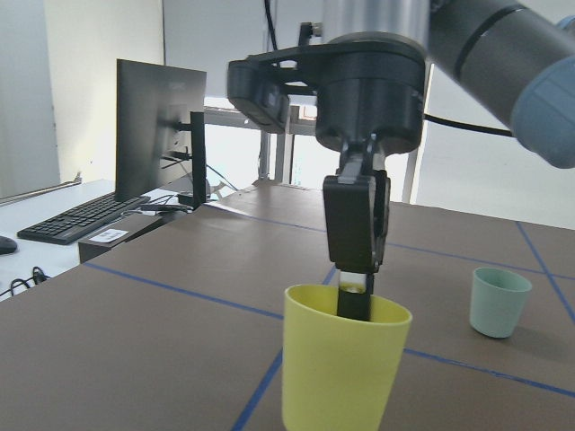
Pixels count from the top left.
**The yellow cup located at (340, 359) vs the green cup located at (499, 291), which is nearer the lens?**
the yellow cup

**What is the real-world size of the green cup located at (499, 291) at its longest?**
9.9cm

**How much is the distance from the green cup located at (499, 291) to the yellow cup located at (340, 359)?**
41.3cm

